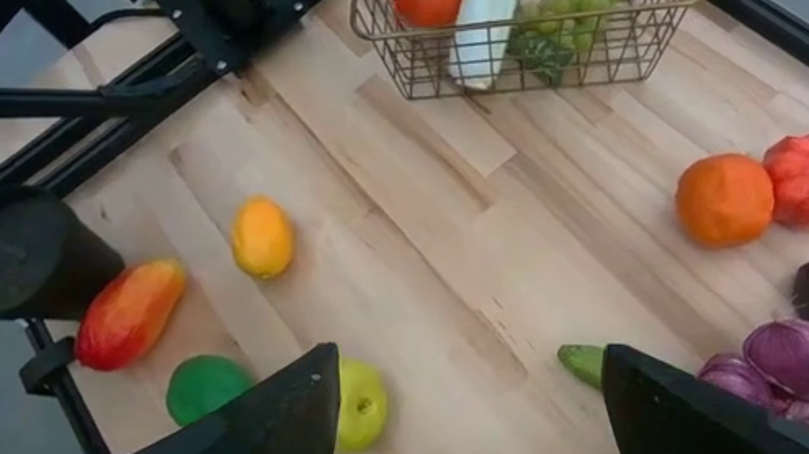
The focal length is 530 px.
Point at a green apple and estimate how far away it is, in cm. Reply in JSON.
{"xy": [355, 404], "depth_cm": 40.2}
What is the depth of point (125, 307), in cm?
46.4
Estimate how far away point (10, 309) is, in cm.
43.4
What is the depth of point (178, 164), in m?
0.57
